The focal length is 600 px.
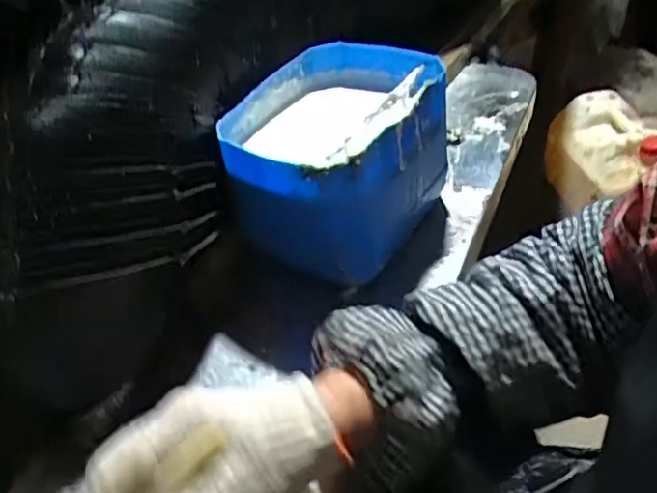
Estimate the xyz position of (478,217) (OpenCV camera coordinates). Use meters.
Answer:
(0.140, -0.027, 0.562)

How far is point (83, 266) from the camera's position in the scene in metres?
0.383

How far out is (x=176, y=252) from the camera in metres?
0.420

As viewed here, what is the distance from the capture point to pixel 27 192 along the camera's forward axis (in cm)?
38.7

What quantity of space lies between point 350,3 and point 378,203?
380 mm

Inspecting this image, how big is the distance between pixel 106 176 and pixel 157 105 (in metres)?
0.077

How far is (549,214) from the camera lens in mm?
1514

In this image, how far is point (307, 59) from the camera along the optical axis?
1.822 feet

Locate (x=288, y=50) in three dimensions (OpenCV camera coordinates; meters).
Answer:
(-0.045, -0.218, 0.670)

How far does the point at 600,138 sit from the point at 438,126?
3.108 ft

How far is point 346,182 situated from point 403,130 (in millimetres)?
69

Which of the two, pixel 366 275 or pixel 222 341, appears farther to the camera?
pixel 366 275

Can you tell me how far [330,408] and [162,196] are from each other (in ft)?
0.642

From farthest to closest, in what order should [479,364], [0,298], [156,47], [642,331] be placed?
1. [156,47]
2. [0,298]
3. [479,364]
4. [642,331]

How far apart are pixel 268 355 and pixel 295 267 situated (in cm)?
8.9

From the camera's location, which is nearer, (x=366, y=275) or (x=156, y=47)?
(x=156, y=47)

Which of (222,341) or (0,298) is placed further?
(222,341)

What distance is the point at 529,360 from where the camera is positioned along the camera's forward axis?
0.337 meters

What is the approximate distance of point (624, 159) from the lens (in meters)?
1.244

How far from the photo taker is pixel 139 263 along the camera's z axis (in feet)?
1.305

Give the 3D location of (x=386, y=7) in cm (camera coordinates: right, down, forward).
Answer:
(8.1, -33.2, 83.7)

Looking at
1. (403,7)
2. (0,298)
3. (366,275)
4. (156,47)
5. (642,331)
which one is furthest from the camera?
(403,7)

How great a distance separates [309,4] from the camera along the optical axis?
2.093ft
